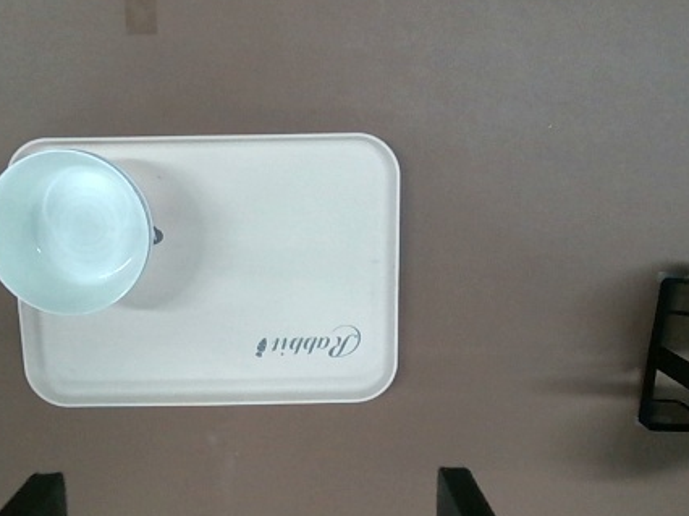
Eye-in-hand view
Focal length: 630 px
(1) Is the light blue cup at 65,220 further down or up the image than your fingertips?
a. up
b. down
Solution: a.
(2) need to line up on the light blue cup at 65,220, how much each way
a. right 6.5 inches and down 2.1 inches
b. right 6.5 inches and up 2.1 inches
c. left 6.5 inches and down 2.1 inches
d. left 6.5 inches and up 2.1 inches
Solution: d.
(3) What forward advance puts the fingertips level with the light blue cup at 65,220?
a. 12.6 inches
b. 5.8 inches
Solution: a.
